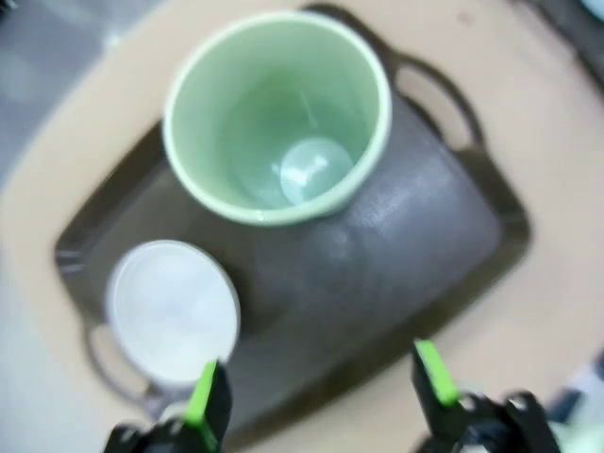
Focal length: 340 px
1. What's the spatial distance between the spot at pixel (372, 244) and the spot at pixel (218, 302) (cm)? No need to be exact. Return JSON.
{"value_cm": 14}
2. Let me check the distance from the spot at pixel (86, 58) to the spot at pixel (374, 394). Use cm. No need to be exact. Return JSON.
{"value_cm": 45}
3. how far away is the spot at pixel (86, 58) from the camera in this shot
Use cm. No need to be exact. Return JSON.
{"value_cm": 29}
4. What distance is there between the spot at pixel (437, 216) and the spot at pixel (52, 372) (cm)? No need to be exact. Return JSON.
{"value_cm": 43}
5. what is distance of the spot at pixel (544, 165) to the camera
Use cm. No need to be exact. Return JSON.
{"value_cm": 27}
6. What depth would a depth sensor at the camera report for the spot at pixel (218, 302) (cm)? No need to be exact. Return JSON.
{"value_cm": 27}
